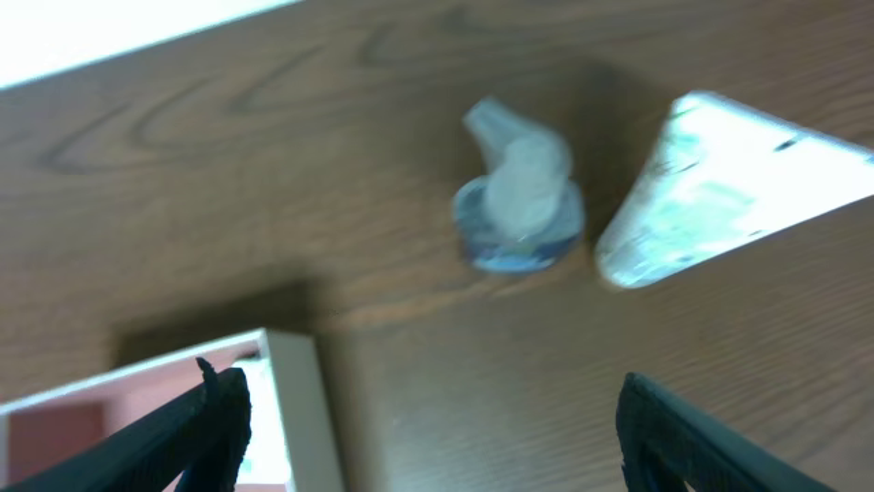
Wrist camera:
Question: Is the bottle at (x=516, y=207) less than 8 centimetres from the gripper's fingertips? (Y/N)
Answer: N.

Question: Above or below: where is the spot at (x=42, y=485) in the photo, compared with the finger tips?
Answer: Below.

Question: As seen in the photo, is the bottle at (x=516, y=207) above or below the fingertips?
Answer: Above.

